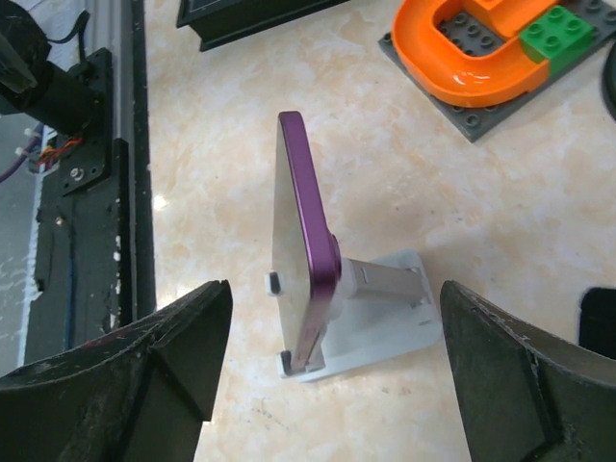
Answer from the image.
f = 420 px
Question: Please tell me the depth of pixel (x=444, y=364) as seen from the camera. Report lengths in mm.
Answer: 249 mm.

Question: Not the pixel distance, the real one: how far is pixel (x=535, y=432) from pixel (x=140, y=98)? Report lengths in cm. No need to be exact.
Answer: 52 cm.

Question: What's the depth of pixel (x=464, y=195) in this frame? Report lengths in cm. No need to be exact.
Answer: 28 cm.

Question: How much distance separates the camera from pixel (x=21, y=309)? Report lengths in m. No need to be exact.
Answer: 0.45 m.

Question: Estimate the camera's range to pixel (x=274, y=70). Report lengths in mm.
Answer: 406 mm.

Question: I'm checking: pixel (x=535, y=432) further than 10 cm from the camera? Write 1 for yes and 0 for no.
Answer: 0

